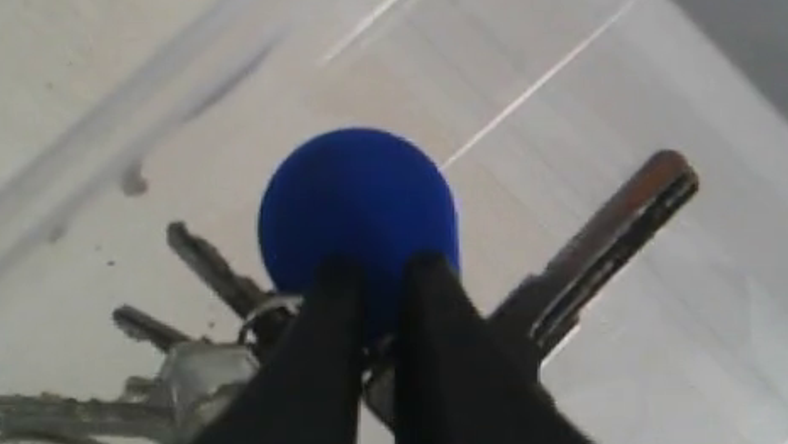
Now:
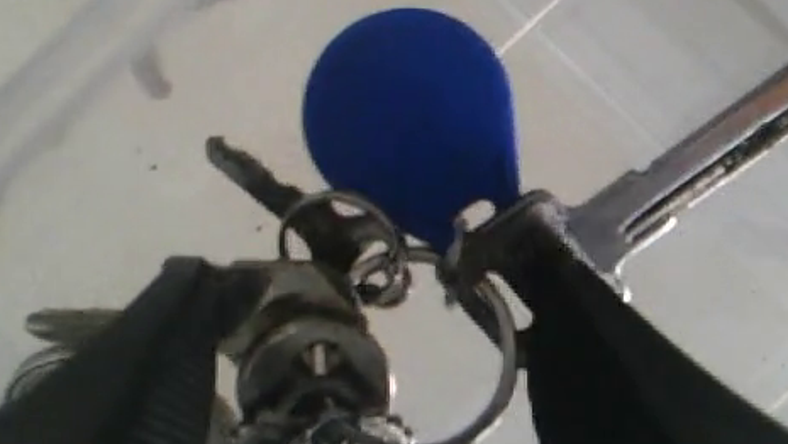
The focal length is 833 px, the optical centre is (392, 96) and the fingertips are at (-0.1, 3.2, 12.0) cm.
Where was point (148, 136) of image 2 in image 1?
[119, 230]
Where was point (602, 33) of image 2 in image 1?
[540, 148]
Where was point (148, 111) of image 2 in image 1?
[123, 207]
